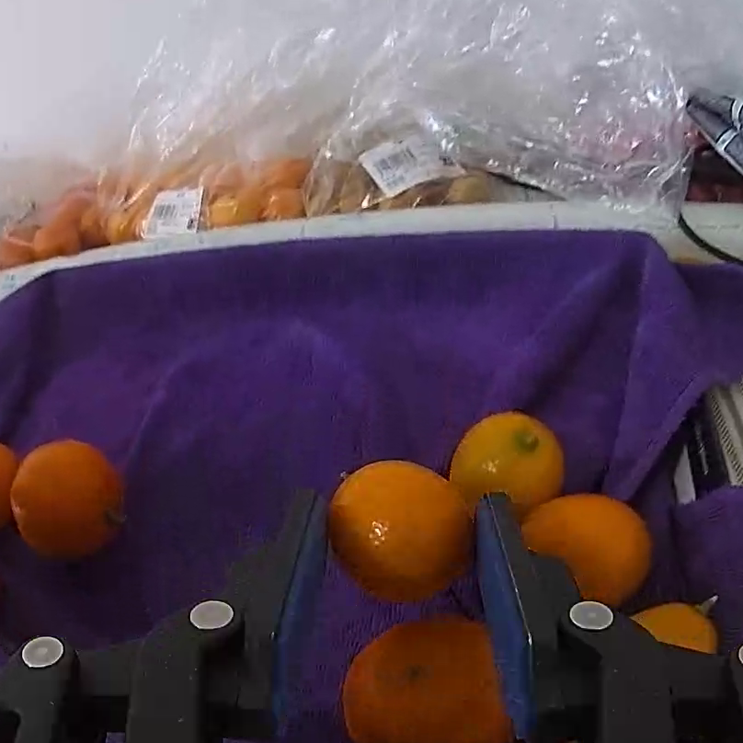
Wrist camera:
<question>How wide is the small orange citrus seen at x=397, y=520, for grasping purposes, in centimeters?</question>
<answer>2.9 cm</answer>
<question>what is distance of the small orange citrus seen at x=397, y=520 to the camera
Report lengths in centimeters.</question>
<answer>Looks like 11.5 cm.</answer>
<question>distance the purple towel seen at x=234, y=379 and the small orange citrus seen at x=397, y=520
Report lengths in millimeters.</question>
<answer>~145 mm</answer>
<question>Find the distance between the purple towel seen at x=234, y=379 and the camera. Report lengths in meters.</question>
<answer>The camera is 0.238 m from the purple towel seen at x=234, y=379.</answer>
